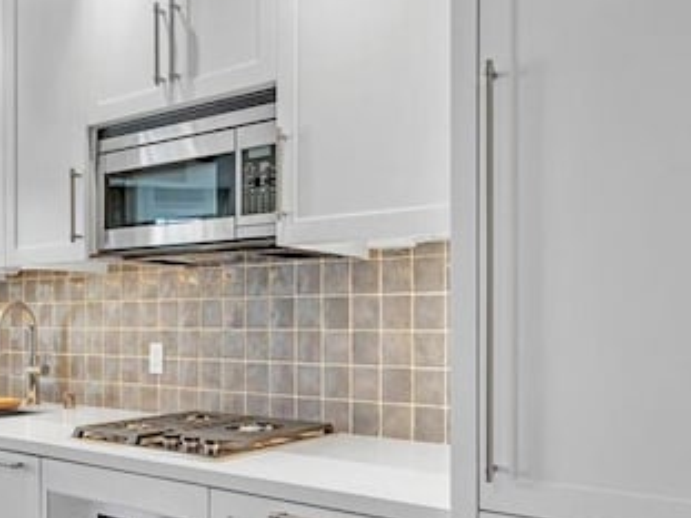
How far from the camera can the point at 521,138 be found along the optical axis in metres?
1.34

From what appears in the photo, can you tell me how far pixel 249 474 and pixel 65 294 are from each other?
5.46ft

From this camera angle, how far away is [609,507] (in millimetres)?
1203

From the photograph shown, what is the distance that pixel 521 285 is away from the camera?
4.33ft

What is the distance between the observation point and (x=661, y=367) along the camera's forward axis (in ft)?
3.86

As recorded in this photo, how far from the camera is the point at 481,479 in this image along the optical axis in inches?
52.6

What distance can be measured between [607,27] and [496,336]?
518 millimetres

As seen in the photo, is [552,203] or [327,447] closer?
[552,203]

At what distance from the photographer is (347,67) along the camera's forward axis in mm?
1882

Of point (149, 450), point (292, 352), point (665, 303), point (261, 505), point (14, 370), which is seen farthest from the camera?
point (14, 370)

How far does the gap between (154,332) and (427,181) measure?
1.38 m

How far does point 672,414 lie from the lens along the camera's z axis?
45.7 inches

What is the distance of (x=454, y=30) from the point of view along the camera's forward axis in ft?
4.66

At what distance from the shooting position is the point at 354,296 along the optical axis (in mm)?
2279

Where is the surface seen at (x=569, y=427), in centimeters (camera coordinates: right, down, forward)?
(36, 27, 125)

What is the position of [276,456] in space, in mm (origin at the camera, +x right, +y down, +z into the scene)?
(-167, 484, 1890)

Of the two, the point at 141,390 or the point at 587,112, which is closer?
the point at 587,112

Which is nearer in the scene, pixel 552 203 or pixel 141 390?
pixel 552 203

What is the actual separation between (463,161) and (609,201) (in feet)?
0.88

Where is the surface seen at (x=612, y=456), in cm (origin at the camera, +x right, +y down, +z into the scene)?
(42, 31, 121)

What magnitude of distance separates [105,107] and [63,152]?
25 cm

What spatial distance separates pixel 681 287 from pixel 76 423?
2009 millimetres

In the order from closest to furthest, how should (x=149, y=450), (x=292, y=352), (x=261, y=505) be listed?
(x=261, y=505) < (x=149, y=450) < (x=292, y=352)
